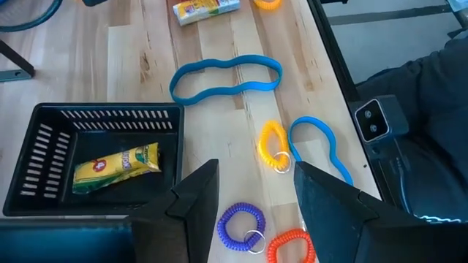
Prompt: Camera-frame coordinates of the purple coil (x right, y down, z forward), in millimeters?
Response: 3, 119, 249

Prompt: What is the vector from the point where the gripper's fingertips close together to the yellow packet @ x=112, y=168? Camera axes: x right, y down, z forward. Unit: millimeters.
Response: -139, 18, 139

